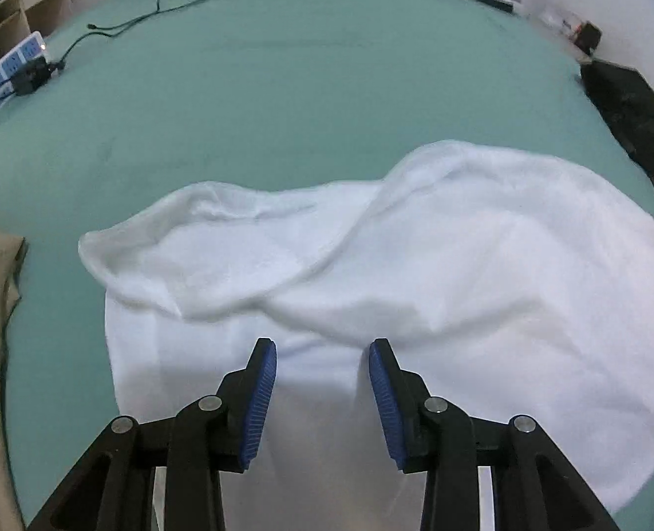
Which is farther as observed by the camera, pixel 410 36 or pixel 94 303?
pixel 410 36

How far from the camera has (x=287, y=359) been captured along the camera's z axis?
0.130 m

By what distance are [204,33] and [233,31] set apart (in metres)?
0.039

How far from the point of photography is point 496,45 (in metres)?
0.398

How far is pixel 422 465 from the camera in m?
0.064

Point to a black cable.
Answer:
(148, 16)

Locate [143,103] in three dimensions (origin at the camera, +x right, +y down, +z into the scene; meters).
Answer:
(-0.162, -0.144, 0.205)

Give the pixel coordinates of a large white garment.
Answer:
[450,266]

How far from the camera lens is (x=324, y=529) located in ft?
0.326

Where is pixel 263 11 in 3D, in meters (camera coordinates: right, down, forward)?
(-0.091, -0.374, 0.325)

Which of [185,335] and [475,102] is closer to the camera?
[185,335]

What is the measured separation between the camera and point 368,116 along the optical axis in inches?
8.63

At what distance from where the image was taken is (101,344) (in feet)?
0.402

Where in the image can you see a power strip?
(13, 71)

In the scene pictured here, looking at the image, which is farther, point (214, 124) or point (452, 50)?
point (452, 50)

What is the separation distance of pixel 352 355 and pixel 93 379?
13.3cm

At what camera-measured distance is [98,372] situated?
0.380 ft

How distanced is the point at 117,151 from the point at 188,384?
0.180 metres

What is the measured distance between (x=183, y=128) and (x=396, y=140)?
0.160 meters

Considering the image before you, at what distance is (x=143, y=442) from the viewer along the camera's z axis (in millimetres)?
62

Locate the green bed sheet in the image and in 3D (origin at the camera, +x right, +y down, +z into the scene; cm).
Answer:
[277, 93], at (-4.0, -14.2, 22.1)
